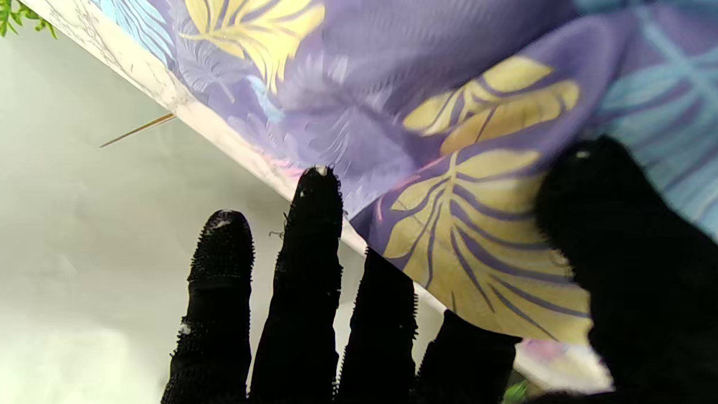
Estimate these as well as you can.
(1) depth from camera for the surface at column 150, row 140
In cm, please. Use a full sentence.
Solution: The z-distance from the camera to the surface at column 150, row 140 is 42.3 centimetres.
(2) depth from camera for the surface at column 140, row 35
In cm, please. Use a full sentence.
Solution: The z-distance from the camera to the surface at column 140, row 35 is 23.0 centimetres.
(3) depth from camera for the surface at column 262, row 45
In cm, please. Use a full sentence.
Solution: The z-distance from the camera to the surface at column 262, row 45 is 17.6 centimetres.
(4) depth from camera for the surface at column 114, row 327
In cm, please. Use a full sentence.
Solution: The z-distance from the camera to the surface at column 114, row 327 is 37.2 centimetres.
